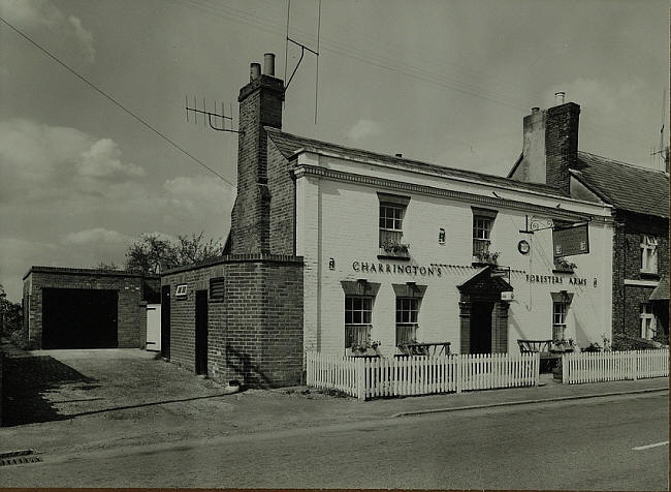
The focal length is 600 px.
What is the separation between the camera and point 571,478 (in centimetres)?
686

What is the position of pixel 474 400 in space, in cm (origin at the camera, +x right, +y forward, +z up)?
(324, 1401, -361)

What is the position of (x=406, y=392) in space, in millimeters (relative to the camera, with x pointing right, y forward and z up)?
(1695, 14375, -3502)

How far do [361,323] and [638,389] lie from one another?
26.0ft

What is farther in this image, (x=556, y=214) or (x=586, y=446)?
(x=556, y=214)

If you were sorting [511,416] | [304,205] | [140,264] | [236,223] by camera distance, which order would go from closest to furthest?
[511,416] < [304,205] < [236,223] < [140,264]

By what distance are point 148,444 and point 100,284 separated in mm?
16963

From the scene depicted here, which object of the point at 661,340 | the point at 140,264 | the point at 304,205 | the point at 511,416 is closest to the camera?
the point at 511,416

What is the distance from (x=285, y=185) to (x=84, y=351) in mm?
11561

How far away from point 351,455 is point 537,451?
8.53 feet

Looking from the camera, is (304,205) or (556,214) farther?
(556,214)

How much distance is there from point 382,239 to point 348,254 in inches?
52.2

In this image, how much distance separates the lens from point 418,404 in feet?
43.5

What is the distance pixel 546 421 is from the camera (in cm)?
1119

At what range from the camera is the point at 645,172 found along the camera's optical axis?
28.5 m

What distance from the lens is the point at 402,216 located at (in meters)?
17.5

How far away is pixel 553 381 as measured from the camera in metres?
17.8

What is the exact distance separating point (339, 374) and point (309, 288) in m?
2.40

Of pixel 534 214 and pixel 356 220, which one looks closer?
pixel 356 220

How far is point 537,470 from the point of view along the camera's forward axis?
7.21m

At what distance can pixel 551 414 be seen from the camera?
476 inches

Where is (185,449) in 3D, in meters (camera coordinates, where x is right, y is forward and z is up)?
(-2.20, 8.77, -2.97)

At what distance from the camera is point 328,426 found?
10781 mm
